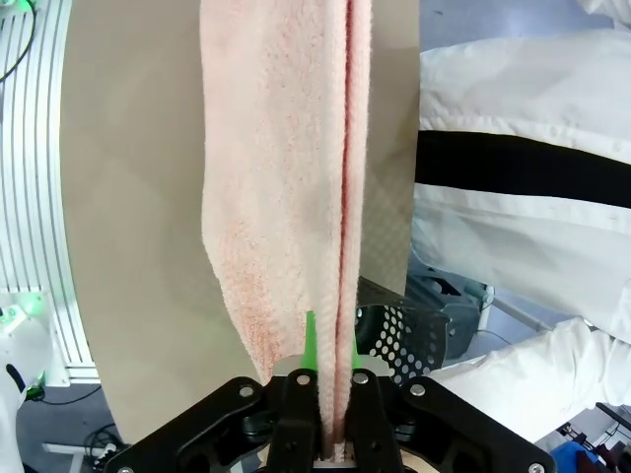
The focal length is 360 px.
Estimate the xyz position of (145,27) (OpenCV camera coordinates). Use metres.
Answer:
(-0.259, -0.326, 0.424)

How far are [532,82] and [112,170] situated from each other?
0.610m

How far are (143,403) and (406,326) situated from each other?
0.507 m

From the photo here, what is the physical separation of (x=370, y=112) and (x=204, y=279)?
1.269ft

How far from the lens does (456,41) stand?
4.926ft

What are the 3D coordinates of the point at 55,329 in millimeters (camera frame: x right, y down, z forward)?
(-571, 189, 615)

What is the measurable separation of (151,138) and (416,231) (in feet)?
1.670

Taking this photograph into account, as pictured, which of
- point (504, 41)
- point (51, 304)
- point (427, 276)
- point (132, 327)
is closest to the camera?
point (504, 41)

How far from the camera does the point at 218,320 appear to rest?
58.0 centimetres

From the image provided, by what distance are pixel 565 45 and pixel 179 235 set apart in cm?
61.3

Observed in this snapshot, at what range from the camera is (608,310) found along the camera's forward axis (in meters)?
0.340

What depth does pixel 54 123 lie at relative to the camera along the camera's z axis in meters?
0.525

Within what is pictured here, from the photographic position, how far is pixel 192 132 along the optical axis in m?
0.492

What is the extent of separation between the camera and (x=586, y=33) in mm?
287

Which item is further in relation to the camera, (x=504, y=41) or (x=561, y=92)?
(x=504, y=41)

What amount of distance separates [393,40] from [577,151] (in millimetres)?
366

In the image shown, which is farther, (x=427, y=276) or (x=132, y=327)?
(x=427, y=276)

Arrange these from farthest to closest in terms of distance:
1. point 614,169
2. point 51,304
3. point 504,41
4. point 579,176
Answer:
point 51,304, point 504,41, point 579,176, point 614,169

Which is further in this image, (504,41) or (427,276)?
(427,276)

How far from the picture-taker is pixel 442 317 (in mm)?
442

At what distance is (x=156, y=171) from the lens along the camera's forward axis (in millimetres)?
490

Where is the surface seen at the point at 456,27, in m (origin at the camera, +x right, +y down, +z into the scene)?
(0.709, -1.098, 1.481)

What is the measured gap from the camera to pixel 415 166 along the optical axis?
0.617m
